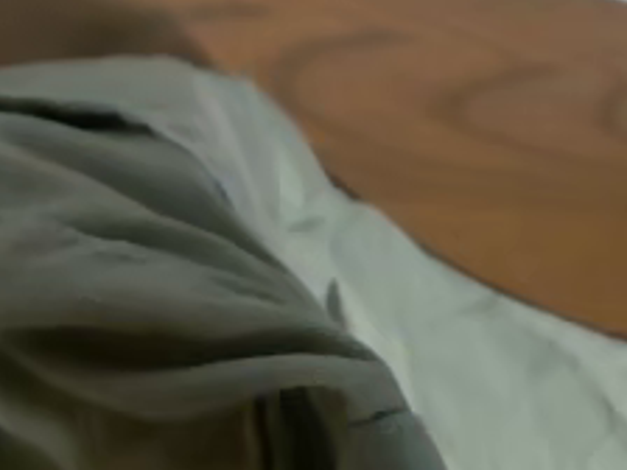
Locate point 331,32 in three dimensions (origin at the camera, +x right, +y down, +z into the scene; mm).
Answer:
(11, -106, 489)

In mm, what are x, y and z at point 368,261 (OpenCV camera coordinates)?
(27, 13, 439)

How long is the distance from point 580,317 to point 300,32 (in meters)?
0.232

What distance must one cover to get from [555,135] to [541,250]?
0.264 feet

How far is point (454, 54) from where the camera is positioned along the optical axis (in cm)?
53.2

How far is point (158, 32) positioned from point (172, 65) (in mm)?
50

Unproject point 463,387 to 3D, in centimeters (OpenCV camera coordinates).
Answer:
(7.6, 7.7, 45.0)

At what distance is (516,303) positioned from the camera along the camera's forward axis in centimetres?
49.0

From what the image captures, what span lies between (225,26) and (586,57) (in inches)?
10.38

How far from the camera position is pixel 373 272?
0.439m

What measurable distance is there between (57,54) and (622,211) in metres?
0.356

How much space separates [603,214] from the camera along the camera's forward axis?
0.564 metres

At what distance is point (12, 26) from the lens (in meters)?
0.400

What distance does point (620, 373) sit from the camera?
52.0 centimetres

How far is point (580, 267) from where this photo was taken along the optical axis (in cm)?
54.2

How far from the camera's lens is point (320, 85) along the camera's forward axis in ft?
1.558

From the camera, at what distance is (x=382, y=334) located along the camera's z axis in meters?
0.433
